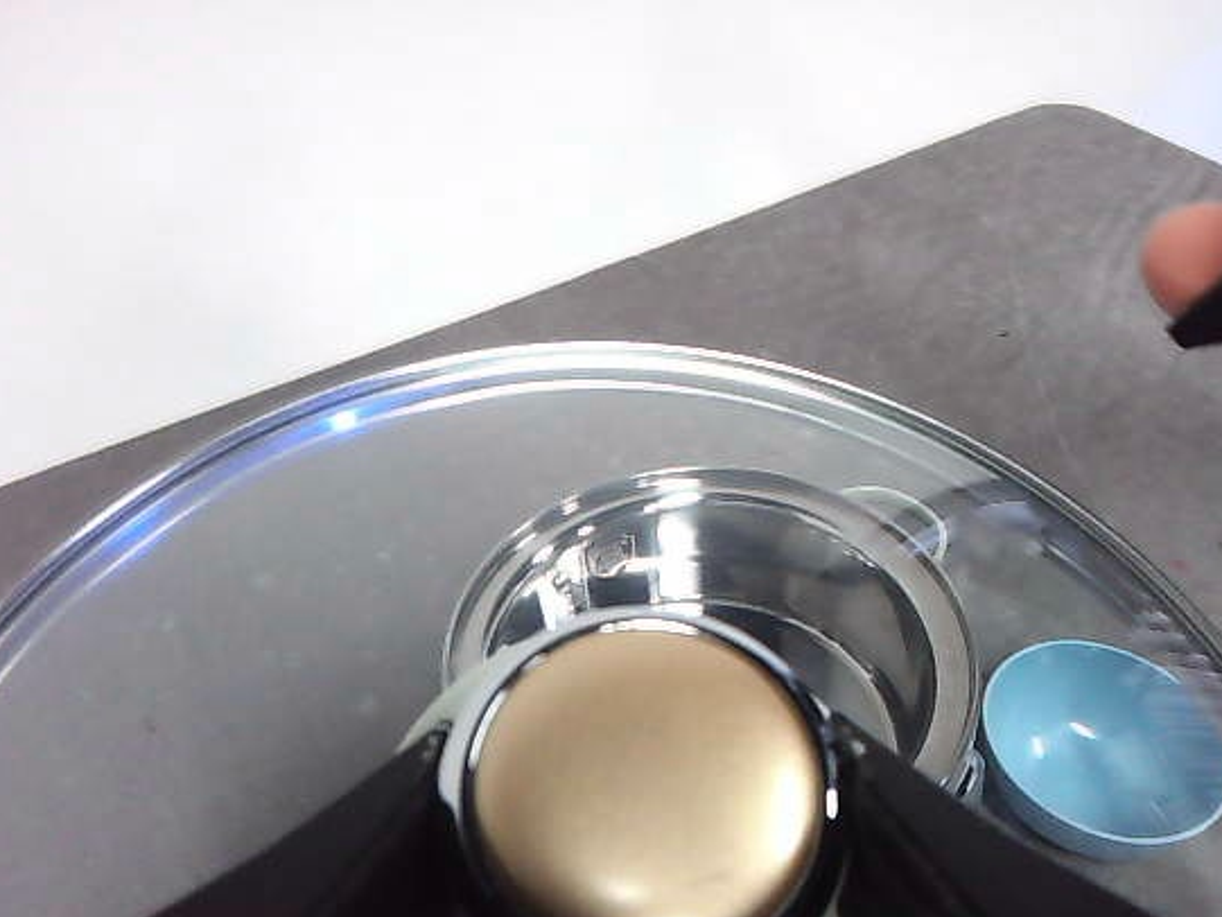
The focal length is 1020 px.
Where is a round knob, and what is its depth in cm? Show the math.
Position in the image: (649, 789)
Opposite edges: (473, 797), (823, 797)
Span in pixels = 823 - 473 = 350 px
True span: about 3.6 cm
Distance from the camera = focal length * true span / span in pixels = 1020 * 3.6 / 350 = 10.5 cm
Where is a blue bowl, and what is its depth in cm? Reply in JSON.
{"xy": [1114, 766], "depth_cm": 54.0}
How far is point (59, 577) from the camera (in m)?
0.18
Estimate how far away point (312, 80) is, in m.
0.72
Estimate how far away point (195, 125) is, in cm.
69.9
